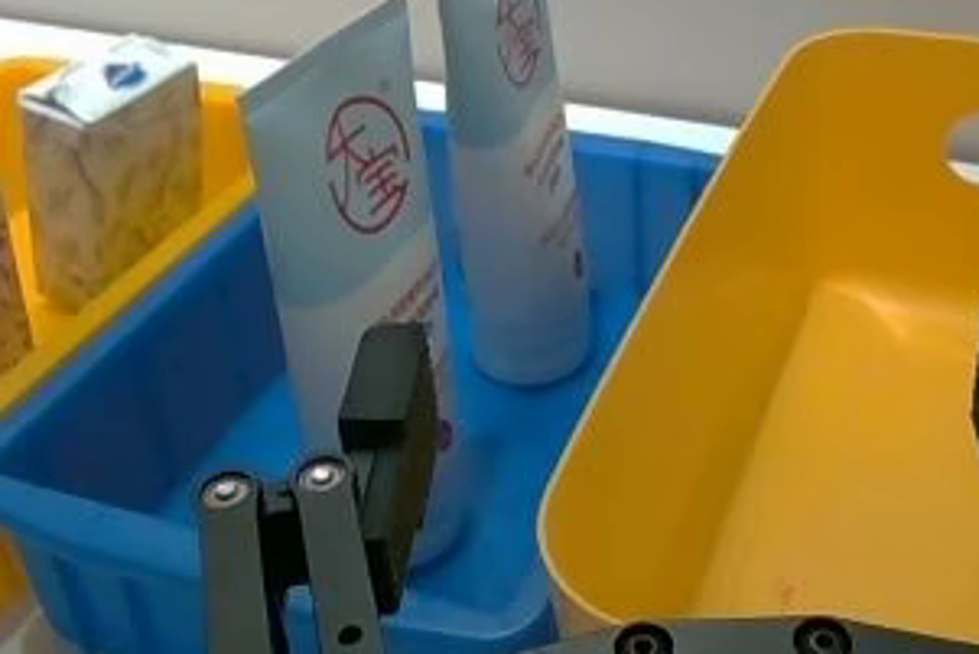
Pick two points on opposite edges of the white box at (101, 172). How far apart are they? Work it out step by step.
Real size ≈ 6.7 cm
Opposite edges: (29, 178), (201, 164)
Size in the image = sqrt((201 - 29)^2 + (178 - 164)^2) = 173 px
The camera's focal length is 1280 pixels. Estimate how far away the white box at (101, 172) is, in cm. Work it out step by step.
Depth = focal length * real size / size in the image = 1280 * 6.7 / 173 = 49.6 cm
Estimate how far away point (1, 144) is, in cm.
57.1
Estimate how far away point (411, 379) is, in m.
0.169
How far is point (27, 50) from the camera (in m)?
0.747
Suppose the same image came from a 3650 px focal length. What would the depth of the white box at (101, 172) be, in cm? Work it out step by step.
Depth = focal length * real size / size in the image = 3650 * 6.7 / 173 = 141.4 cm
